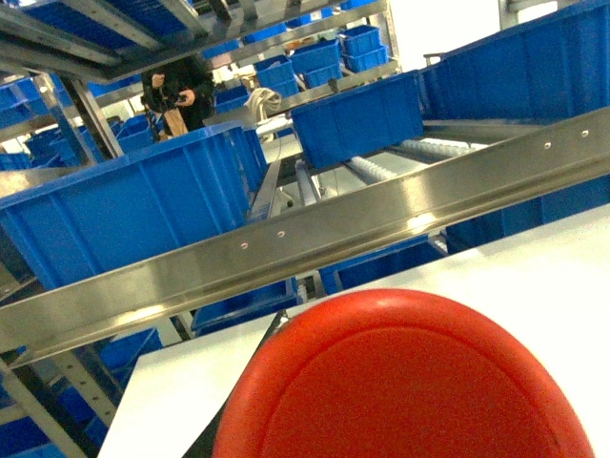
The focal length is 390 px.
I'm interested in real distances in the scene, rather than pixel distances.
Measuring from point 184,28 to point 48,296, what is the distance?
31.11 inches

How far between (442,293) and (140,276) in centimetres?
45.7

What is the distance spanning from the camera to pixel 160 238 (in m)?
0.569

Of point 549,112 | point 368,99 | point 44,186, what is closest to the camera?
point 44,186

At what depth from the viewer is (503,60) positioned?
0.692 m

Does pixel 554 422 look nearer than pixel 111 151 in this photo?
Yes

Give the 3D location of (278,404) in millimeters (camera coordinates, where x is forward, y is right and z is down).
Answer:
(73, -7, 32)

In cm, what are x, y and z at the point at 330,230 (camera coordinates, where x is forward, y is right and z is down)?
(58.1, 2.5, -0.8)

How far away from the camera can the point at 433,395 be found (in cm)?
7.4

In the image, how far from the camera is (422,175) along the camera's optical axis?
0.566 meters

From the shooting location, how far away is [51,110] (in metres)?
1.021

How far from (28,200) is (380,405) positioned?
0.613 meters

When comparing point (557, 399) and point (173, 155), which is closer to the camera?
point (557, 399)

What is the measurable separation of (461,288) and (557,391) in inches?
21.54

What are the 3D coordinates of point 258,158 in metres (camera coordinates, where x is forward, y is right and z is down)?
(1.111, -0.158, -0.223)

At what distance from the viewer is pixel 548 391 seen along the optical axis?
0.240 feet

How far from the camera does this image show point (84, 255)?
0.556 metres

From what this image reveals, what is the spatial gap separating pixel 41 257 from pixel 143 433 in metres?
0.292

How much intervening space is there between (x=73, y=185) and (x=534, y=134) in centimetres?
65.6

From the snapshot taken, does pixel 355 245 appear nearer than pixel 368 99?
Yes

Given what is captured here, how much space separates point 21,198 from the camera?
516 mm

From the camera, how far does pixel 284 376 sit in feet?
0.244

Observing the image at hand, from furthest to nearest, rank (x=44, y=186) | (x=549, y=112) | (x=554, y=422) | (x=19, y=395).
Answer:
1. (x=19, y=395)
2. (x=549, y=112)
3. (x=44, y=186)
4. (x=554, y=422)
